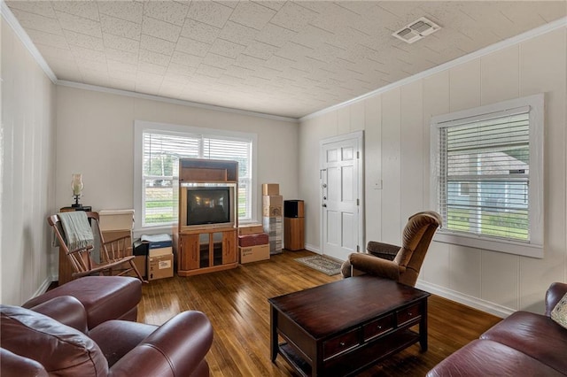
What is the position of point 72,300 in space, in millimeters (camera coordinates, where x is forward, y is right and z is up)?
(1567, -1262, -669)

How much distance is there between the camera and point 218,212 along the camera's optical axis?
4215 millimetres

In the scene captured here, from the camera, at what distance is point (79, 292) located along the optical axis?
185 centimetres

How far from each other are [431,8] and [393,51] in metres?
0.67

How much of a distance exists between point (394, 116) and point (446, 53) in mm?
974

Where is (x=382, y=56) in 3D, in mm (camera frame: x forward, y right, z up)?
(2803, 1055, 1415)

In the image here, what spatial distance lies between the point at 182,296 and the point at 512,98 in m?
4.04

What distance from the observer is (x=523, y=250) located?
7.98 feet

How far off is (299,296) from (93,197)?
3389 millimetres

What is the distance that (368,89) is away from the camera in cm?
379

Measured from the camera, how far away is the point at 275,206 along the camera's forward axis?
16.2 feet

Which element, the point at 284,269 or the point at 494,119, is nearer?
the point at 494,119

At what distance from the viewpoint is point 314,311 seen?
173cm

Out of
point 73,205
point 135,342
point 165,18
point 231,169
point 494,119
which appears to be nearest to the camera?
point 135,342

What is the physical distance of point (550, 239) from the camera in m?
2.29

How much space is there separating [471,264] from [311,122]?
3.53 metres

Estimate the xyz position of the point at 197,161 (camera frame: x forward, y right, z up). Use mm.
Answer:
(4172, -1373, 430)

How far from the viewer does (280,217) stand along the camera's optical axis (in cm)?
500

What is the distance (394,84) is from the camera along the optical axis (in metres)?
3.54

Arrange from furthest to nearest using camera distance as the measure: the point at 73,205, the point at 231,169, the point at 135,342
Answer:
the point at 231,169
the point at 73,205
the point at 135,342

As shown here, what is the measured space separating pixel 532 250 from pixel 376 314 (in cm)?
180

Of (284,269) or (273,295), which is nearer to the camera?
(273,295)
